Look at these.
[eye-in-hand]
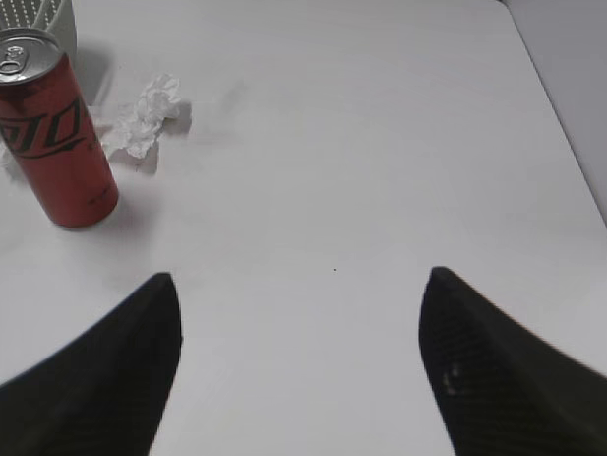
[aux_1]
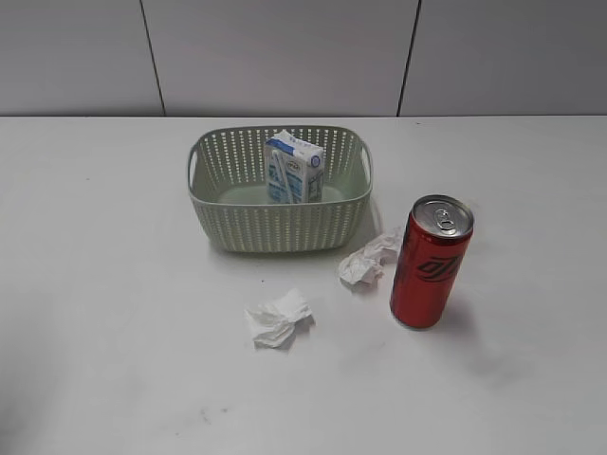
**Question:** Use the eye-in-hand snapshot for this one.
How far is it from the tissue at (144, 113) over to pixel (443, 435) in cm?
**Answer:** 34.7

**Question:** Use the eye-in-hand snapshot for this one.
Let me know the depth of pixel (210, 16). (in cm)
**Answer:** 56.4

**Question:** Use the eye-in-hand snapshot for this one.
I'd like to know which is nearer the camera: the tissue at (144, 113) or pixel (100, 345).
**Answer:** pixel (100, 345)

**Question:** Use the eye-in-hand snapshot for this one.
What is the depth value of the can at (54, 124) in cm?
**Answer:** 30.0

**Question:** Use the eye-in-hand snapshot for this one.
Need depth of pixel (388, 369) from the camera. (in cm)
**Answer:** 32.7

